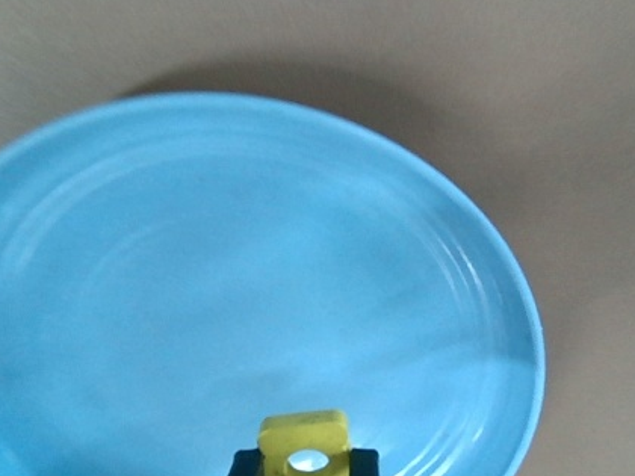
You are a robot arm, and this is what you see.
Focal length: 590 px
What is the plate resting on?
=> The plate is resting on a plain greyish-brown surface.
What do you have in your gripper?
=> A yellow object with a hole in it
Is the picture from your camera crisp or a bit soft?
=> The picture is a bit soft and lacks fine detail.
So how far away from us is the blue plate at (156, 331) in this picture? Answer in a sentence.
=> Relative to the camera, the blue plate at (156, 331) sits at a depth of 0.193 metres.
Let me check the distance from the blue plate at (156, 331) to point (85, 272). Answer in a sentence.
=> As the crow flies, the blue plate at (156, 331) to point (85, 272) is 0.029 metres.
From the camera, how far is point (284, 126)? Answer in a sentence.
=> From the viewpoint of this photo, point (284, 126) is 0.151 metres away.
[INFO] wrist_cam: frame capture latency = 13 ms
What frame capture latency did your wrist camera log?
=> The logged frame capture latency was 13 ms.
How far is point (470, 12) from where the picture was taken? Answer in a sentence.
=> Point (470, 12) appears at a camera distance of 0.156 metres.
